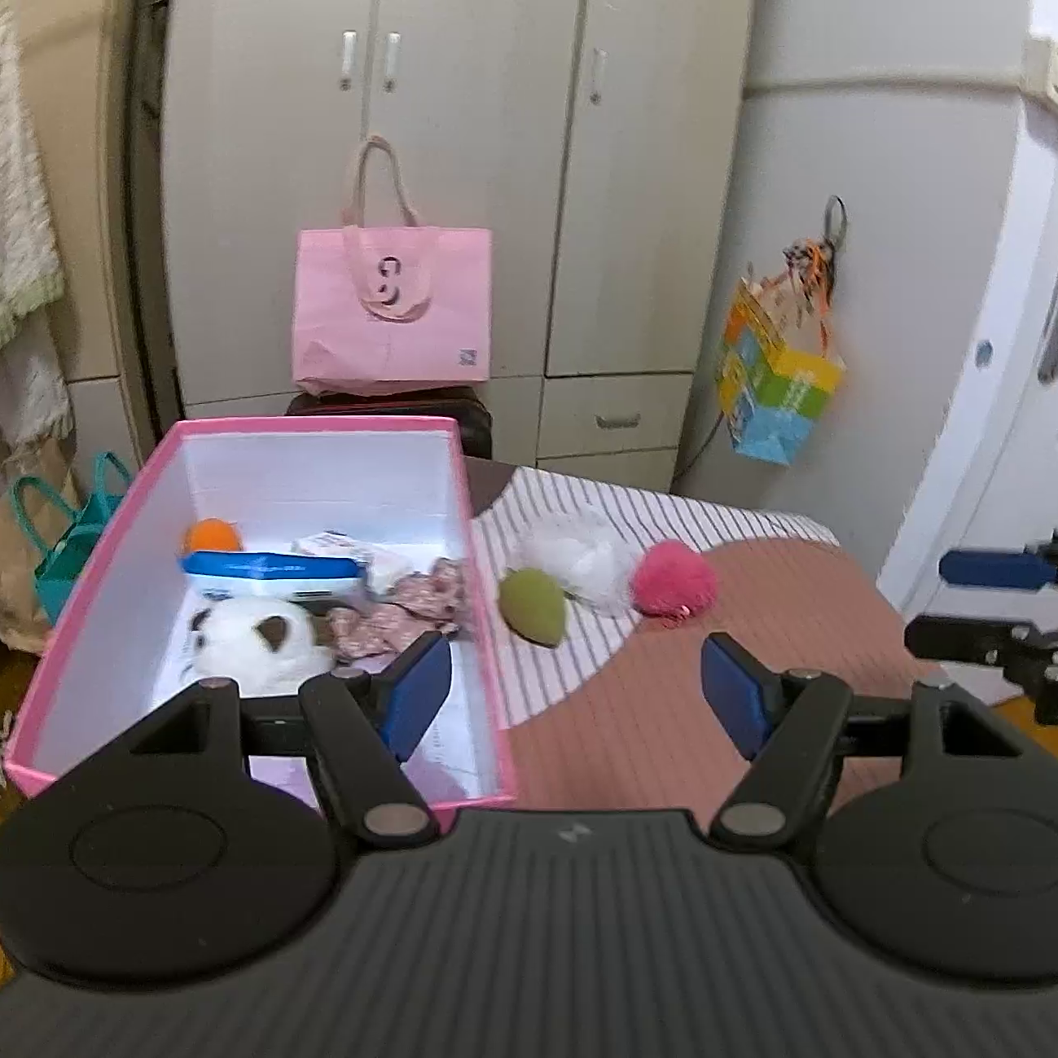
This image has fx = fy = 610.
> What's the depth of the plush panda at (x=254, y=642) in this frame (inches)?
10.7 in.
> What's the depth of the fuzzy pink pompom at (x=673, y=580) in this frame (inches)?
16.6 in.
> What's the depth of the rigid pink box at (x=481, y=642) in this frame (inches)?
10.0 in.
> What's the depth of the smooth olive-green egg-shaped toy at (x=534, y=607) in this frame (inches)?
15.3 in.
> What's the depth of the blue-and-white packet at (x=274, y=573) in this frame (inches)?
12.1 in.
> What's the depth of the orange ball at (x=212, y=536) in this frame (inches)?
15.0 in.
